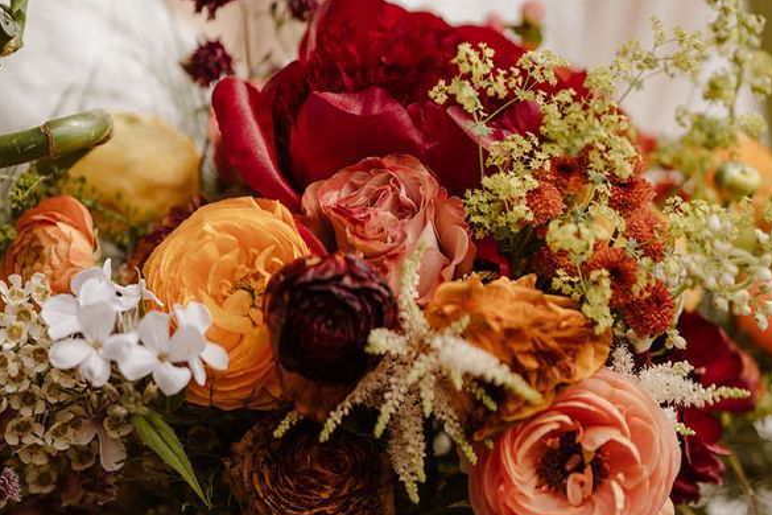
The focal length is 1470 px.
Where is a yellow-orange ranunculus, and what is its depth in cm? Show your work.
Pixel: (228, 289)
Endpoints: (223, 200), (236, 406)
Size in pixels = √((236 − 223)² + (406 − 200)²) = 206 px
Actual size ≈ 6.8 cm
Depth = focal length × actual size / size in pixels = 1470 × 6.8 / 206 = 48.5 cm
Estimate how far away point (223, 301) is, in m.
0.486
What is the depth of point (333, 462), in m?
0.489
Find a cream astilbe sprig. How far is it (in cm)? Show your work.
Pixel: (422, 384)
Endpoints: (399, 477), (420, 247)
Size in pixels = √((420 − 399)² + (477 − 247)²) = 231 px
Actual size ≈ 7.2 cm
Depth = focal length × actual size / size in pixels = 1470 × 7.2 / 231 = 45.8 cm
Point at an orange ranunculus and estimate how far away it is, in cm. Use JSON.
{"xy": [579, 478], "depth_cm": 47.7}
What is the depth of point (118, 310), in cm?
45.6
